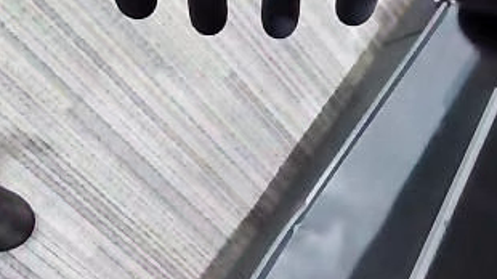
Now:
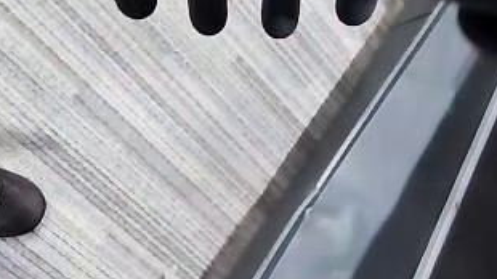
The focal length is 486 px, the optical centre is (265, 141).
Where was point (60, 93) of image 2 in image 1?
[53, 107]
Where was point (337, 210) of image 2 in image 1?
[326, 227]
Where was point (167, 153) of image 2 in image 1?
[159, 166]
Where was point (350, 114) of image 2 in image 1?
[342, 128]
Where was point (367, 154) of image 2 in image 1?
[357, 170]
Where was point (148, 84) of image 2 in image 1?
[141, 98]
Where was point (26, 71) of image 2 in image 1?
[20, 85]
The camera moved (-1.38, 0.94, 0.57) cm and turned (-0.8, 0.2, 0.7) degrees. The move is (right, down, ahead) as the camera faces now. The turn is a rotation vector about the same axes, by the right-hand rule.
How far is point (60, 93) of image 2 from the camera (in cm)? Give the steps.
In image 1: (53, 107)
Lens distortion: small
Without the rotation = (53, 107) rotated by (0.8, -0.2, -0.7) degrees = (50, 103)
Shift in x = 50 − 60 = -10 px
Pixels from centre = 50 − 265 = -215 px
Depth = (focal length × move right − pixels from centre × move ahead) / shift = (486 × (-1.38) − (-215) × 0.57) / (-10) = (-670.68 − (-122.55)) / (-10) = -548.13 / (-10) = 54.8 cm
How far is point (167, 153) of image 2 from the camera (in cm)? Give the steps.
In image 1: (159, 166)
Lens distortion: small
Without the rotation = (159, 166) rotated by (0.8, -0.2, -0.7) degrees = (158, 161)
Shift in x = 158 − 167 = -9 px, too small to triangulate
Estimated depth ≈ 59.6 cm
